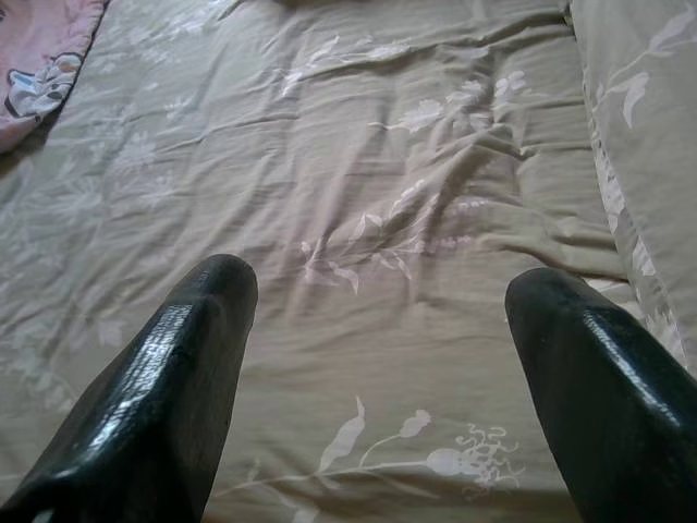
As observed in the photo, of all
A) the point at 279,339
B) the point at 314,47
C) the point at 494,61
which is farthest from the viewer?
the point at 314,47

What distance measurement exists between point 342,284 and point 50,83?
697 mm

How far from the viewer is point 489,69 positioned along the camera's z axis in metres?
0.59

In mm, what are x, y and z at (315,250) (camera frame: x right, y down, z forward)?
(-39, -14, 487)

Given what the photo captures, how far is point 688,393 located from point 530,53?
2.096ft

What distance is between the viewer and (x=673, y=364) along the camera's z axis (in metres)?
0.06

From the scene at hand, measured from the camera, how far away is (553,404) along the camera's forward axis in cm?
8.3

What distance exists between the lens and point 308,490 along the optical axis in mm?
371

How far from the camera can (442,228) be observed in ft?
1.53

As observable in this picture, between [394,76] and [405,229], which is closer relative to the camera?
[405,229]

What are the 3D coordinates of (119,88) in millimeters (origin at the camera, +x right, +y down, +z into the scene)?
(-400, -301, 748)

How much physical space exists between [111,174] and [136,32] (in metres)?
0.37

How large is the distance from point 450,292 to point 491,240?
0.244 ft

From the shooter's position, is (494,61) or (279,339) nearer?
(279,339)

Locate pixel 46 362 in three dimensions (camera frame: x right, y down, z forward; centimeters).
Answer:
(-34.3, 11.2, 48.8)

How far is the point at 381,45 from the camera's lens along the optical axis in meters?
0.66

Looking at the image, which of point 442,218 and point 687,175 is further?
point 442,218

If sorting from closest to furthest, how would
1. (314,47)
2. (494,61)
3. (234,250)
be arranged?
(234,250) → (494,61) → (314,47)

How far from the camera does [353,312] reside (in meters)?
0.44

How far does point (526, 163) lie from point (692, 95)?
16.2 centimetres

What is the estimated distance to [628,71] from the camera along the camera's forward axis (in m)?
0.41

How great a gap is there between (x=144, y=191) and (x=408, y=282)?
397 millimetres

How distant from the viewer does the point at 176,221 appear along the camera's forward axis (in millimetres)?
558
